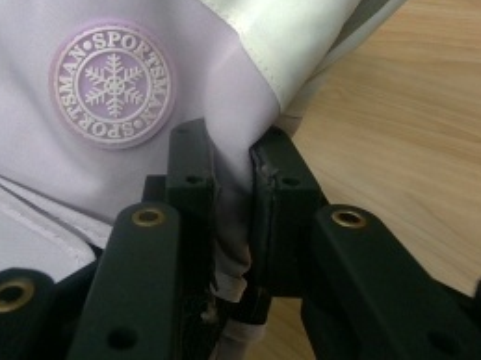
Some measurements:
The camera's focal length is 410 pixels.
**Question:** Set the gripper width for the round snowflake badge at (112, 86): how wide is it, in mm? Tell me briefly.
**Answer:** The round snowflake badge at (112, 86): about 30mm.

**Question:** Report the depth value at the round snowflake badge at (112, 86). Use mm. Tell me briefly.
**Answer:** The depth is 102mm.

